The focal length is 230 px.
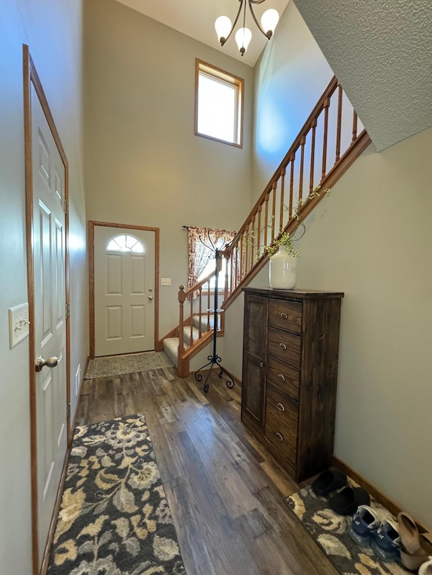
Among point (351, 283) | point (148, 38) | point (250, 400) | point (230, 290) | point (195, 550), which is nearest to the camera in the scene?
point (195, 550)

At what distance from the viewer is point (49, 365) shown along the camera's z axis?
1.00 meters

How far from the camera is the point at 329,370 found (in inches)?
64.5

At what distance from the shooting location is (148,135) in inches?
156

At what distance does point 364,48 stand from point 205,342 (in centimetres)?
297

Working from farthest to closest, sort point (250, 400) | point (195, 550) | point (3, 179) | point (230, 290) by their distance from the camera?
point (230, 290) > point (250, 400) > point (195, 550) > point (3, 179)

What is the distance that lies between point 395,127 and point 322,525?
2.20 metres

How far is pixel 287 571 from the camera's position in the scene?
108 cm

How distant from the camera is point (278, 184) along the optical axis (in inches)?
150

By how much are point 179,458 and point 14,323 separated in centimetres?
156

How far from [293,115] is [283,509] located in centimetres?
470

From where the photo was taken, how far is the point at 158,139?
4.05 metres

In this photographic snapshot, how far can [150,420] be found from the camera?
7.15 ft

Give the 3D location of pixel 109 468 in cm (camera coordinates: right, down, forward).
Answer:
(-74, 126, 162)

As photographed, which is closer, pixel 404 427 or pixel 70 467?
pixel 404 427

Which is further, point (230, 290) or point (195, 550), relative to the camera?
point (230, 290)

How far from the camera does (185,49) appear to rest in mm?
4168

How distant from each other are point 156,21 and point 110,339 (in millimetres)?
5350

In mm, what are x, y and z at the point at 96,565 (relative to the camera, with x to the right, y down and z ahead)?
(-549, 1278, 1073)

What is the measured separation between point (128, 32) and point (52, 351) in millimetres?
5082

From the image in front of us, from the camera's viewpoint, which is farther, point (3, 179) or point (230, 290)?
point (230, 290)

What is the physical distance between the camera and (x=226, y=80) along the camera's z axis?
466 cm

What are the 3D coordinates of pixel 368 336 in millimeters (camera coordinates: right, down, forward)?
(979, 313, 1506)
